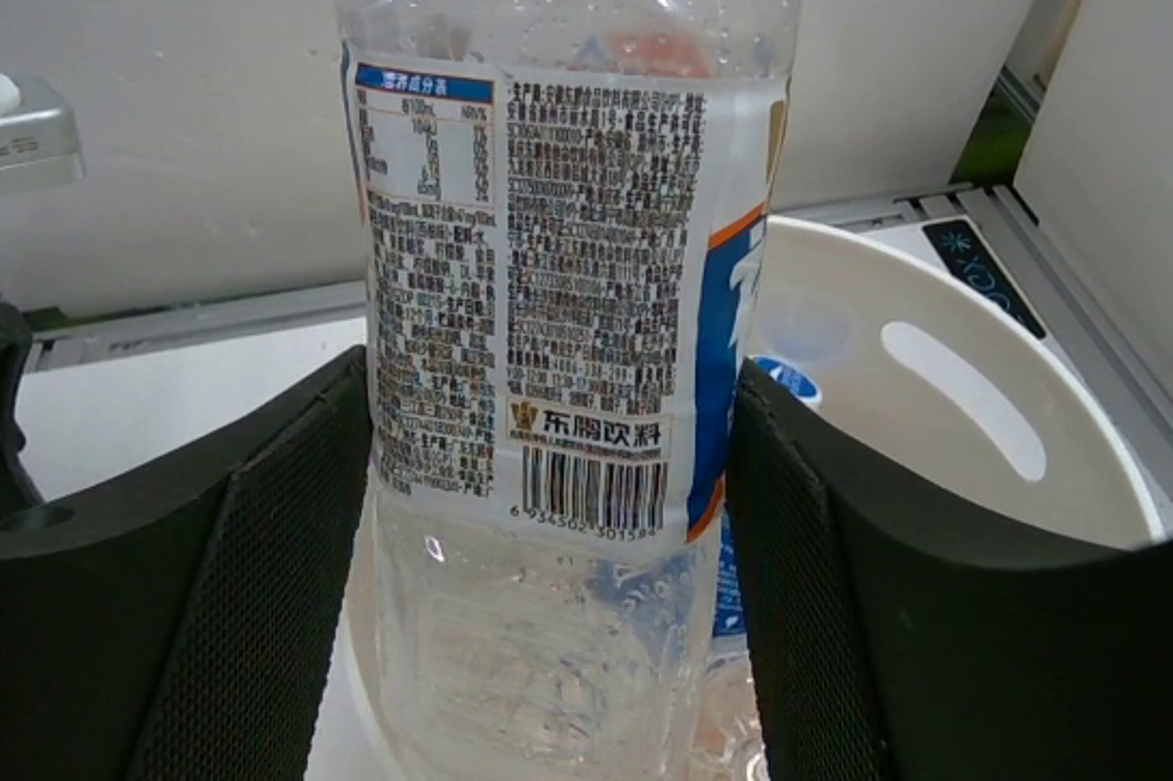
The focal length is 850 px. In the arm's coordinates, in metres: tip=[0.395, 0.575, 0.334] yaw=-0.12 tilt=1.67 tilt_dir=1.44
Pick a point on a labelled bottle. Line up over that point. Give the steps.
Labelled bottle: at (571, 5)
Going straight down, the gripper lands at: (548, 371)
Gap right in the picture: about 0.008 m
Gap up in the picture: about 0.001 m
Picture right, in the arm's axes = (cos(yaw), sin(yaw)) = (cos(-0.12), sin(-0.12)) = (0.993, -0.120)
Picture up, in the arm's axes = (-sin(yaw), cos(yaw)) = (0.120, 0.993)
Move = gap right * picture right + gap up * picture up = 0.008 * (0.993, -0.120) + 0.001 * (0.120, 0.993) = (0.008, 0.000) m
New position = tip + move = (0.395, 0.575) + (0.008, 0.000) = (0.403, 0.575) m
Distance to move = sqrt(0.008^2 + 0.000^2) = 0.008 m
Already lined up (within 0.02 m)? 0.008 < 0.02, so yes
